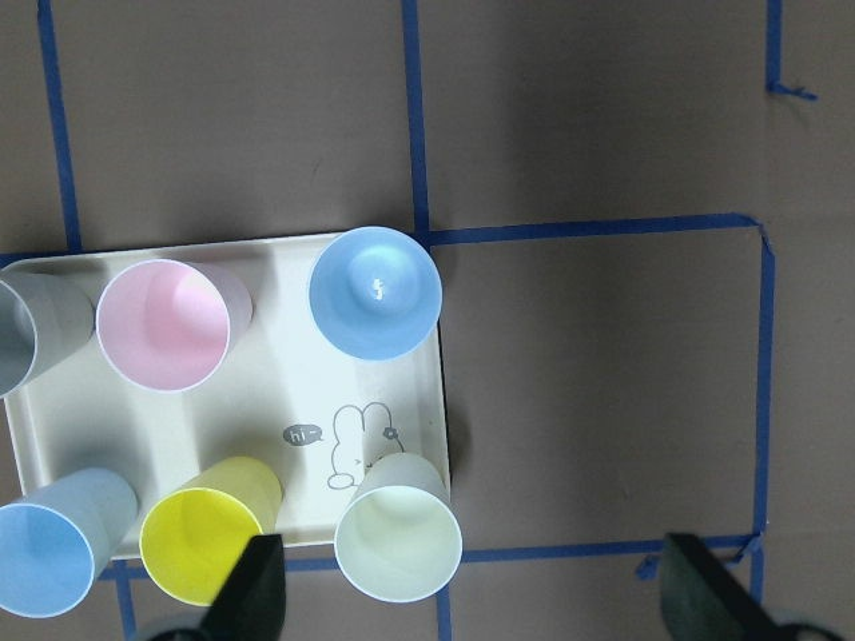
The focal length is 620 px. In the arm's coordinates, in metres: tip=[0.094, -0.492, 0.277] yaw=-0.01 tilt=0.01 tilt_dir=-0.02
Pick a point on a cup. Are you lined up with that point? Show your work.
Cup: at (398, 541)
Going straight down, the gripper lands at: (447, 358)
Gap right in the image ~ -0.038 m
Gap up in the image ~ -0.123 m
Image right, in the arm's axes = (cos(yaw), sin(yaw)) = (cos(-0.01), sin(-0.01)) = (1.000, -0.010)
Image up, in the arm's axes = (-sin(yaw), cos(yaw)) = (0.010, 1.000)
Move = gap right * image right + gap up * image up = -0.038 * (1.000, -0.010) + (-0.123) * (0.010, 1.000) = (-0.039, -0.123) m
Target = tip + move = (0.094, -0.492) + (-0.039, -0.123) = (0.055, -0.615) m
Length of the move = sqrt((-0.039)**2 + (-0.123)**2) = 0.129 m
Lined up (within 0.02 m)? 0.129 >= 0.02, so no
